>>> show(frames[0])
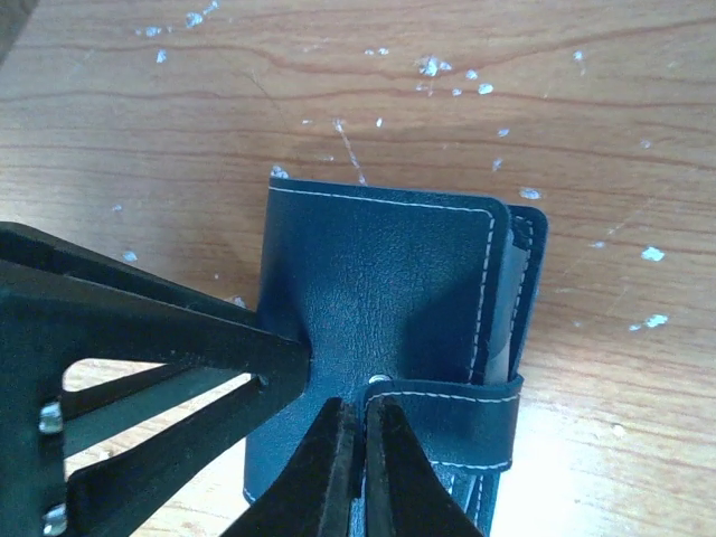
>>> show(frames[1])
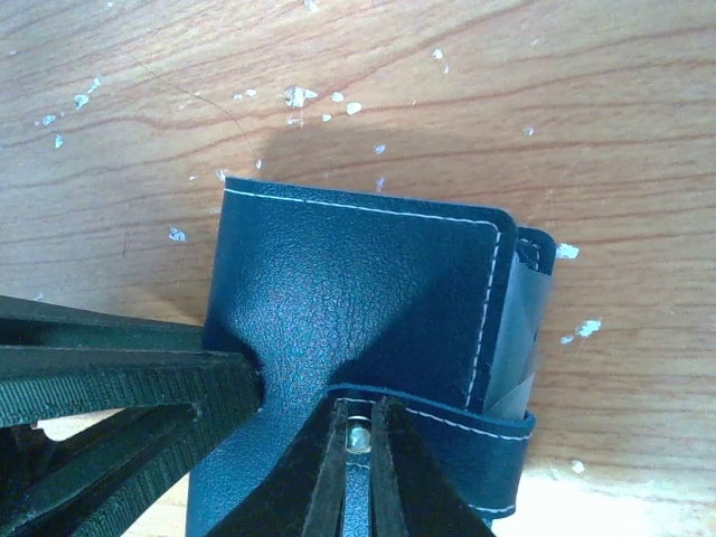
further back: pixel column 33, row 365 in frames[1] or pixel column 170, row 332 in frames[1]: pixel column 170, row 332 in frames[1]
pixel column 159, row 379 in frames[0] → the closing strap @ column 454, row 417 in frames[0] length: 8.8 cm
